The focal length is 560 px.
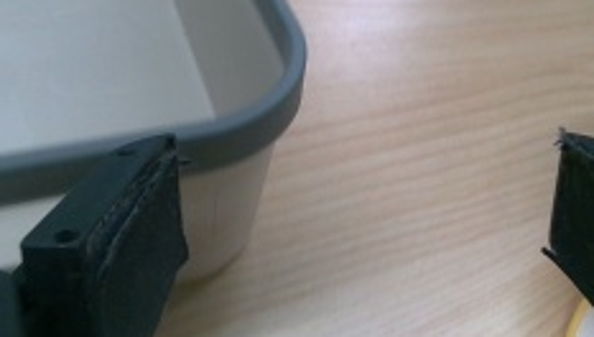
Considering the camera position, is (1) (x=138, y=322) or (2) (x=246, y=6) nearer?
(1) (x=138, y=322)

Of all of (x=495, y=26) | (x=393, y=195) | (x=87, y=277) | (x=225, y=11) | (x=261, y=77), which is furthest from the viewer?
(x=495, y=26)

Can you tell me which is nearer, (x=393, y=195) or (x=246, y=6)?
(x=246, y=6)

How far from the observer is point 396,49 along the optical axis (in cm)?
30.6

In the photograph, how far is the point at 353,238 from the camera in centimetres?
22.5

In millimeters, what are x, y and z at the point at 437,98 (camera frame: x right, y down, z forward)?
(73, -37, 285)

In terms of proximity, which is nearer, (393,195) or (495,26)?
(393,195)

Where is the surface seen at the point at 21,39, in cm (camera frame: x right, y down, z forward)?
(-13.5, -6.3, 27.1)

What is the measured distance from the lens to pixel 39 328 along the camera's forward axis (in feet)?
0.221

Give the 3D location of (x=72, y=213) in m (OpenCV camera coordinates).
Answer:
(-0.029, 0.006, 0.073)

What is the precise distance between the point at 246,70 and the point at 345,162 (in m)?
0.071

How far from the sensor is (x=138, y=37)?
0.283 meters

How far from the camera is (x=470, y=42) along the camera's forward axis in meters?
0.320

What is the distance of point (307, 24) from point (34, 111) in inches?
5.86

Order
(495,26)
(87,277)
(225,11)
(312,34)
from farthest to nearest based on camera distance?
(495,26), (312,34), (225,11), (87,277)

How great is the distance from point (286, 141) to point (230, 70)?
4.7 centimetres

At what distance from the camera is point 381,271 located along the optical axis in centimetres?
21.7

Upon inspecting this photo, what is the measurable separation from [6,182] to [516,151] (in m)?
0.226

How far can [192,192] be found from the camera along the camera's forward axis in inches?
5.98

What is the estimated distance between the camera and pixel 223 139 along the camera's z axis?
0.134 metres

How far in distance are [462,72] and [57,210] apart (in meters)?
0.265

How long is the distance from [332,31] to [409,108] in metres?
0.067

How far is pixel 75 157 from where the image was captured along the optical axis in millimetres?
116
